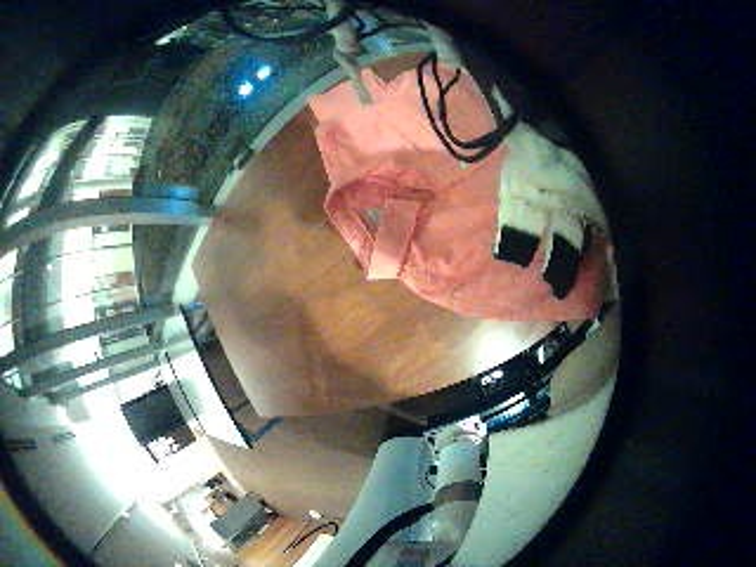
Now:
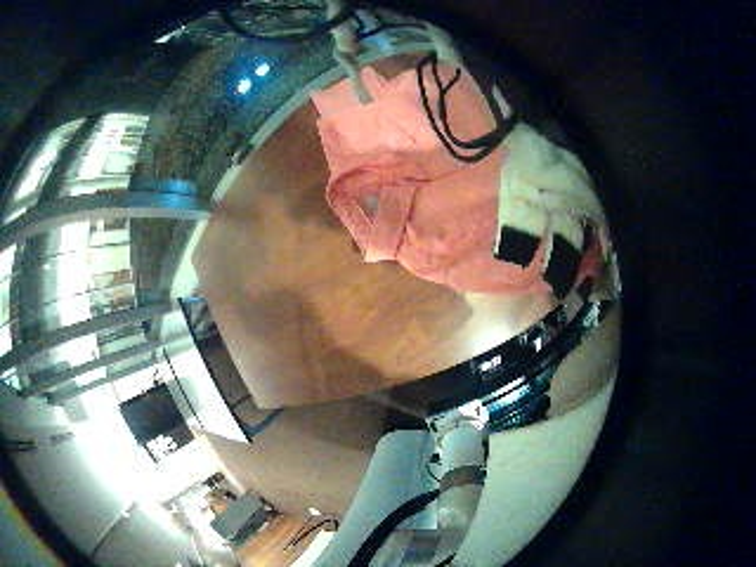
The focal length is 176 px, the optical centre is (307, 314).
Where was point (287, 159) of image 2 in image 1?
[287, 167]
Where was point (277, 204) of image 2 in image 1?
[278, 212]
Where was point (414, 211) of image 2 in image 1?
[419, 228]
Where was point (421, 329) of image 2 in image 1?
[422, 348]
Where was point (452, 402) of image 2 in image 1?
[451, 417]
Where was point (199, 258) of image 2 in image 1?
[200, 265]
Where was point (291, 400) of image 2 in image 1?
[291, 411]
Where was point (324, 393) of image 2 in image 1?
[324, 405]
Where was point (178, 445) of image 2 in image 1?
[179, 446]
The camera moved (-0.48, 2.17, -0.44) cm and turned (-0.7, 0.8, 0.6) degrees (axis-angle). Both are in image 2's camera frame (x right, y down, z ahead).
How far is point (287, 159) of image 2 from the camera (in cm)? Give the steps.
Same point in image 1: (287, 167)
Lens distortion: too large to triangulate
Depth ~ 29.3 cm
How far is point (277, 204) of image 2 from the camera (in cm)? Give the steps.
Same point in image 1: (278, 212)
Lens distortion: too large to triangulate
Depth ~ 33.1 cm
